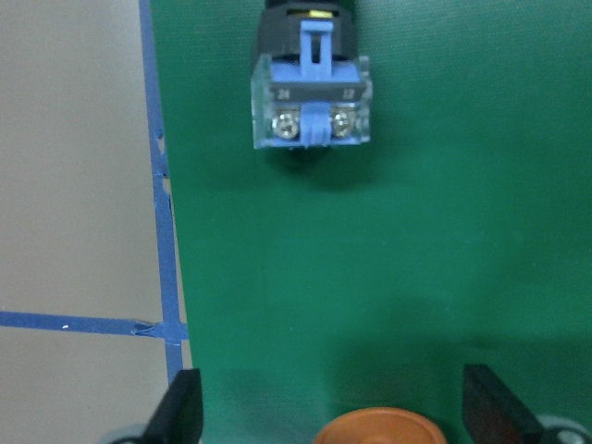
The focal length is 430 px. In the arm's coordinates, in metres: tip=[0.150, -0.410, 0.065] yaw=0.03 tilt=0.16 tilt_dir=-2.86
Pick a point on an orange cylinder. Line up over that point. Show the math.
Orange cylinder: at (374, 427)
Where the gripper would land: (331, 374)
Offset right in the picture: about 0.016 m
Offset up in the picture: about -0.021 m
Picture right, in the arm's axes = (cos(yaw), sin(yaw)) = (cos(0.03), sin(0.03)) = (1.000, 0.030)
Picture up, in the arm's axes = (-sin(yaw), cos(yaw)) = (-0.030, 1.000)
Move = offset right * picture right + offset up * picture up = 0.016 * (1.000, 0.030) + (-0.021) * (-0.030, 1.000) = (0.017, -0.021) m
Goal = tip + move = (0.150, -0.410) + (0.017, -0.021) = (0.167, -0.431) m
Distance to move = sqrt(0.017^2 + (-0.021)^2) = 0.027 m
Already lined up (within 0.02 m)? 0.027 >= 0.02, so no
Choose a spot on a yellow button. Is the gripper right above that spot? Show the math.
Yellow button: at (311, 89)
Where the gripper would land: (331, 374)
Offset right in the picture: about -0.003 m
Offset up in the picture: about 0.102 m
Picture right, in the arm's axes = (cos(yaw), sin(yaw)) = (cos(0.03), sin(0.03)) = (1.000, 0.030)
Picture up, in the arm's axes = (-sin(yaw), cos(yaw)) = (-0.030, 1.000)
Move = offset right * picture right + offset up * picture up = -0.003 * (1.000, 0.030) + 0.102 * (-0.030, 1.000) = (-0.006, 0.102) m
Goal = tip + move = (0.150, -0.410) + (-0.006, 0.102) = (0.144, -0.308) m
Distance to move = sqrt((-0.006)^2 + 0.102^2) = 0.102 m
Lined up (within 0.02 m)? 0.102 >= 0.02, so no
